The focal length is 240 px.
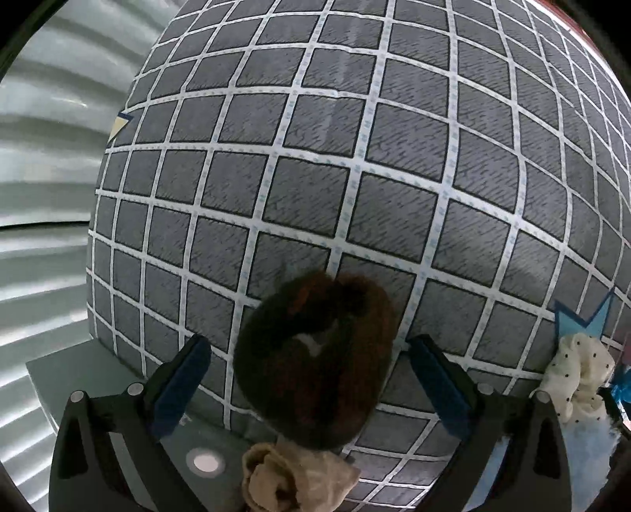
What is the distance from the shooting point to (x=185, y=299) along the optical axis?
0.154 metres

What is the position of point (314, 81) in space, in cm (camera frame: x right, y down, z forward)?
(0.3, -10.5, 10.6)

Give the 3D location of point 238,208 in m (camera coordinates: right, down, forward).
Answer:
(-0.041, -0.034, 0.130)

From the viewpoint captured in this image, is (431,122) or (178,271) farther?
(178,271)

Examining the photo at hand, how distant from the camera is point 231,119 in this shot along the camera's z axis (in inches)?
4.78

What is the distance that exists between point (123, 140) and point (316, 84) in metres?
0.181

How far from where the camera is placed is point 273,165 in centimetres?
12.1

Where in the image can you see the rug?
(394, 158)

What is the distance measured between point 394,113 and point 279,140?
0.063m

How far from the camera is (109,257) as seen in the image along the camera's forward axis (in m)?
0.174

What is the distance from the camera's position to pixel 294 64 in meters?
0.106

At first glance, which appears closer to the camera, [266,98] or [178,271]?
[266,98]

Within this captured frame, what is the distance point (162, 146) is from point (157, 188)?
0.033 m

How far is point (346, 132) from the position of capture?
10.8 centimetres

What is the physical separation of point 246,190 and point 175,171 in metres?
0.062

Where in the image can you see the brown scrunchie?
[315, 358]

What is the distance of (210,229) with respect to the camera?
0.137m

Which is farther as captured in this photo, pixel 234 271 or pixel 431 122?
pixel 234 271

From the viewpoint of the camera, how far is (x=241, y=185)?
0.127 meters
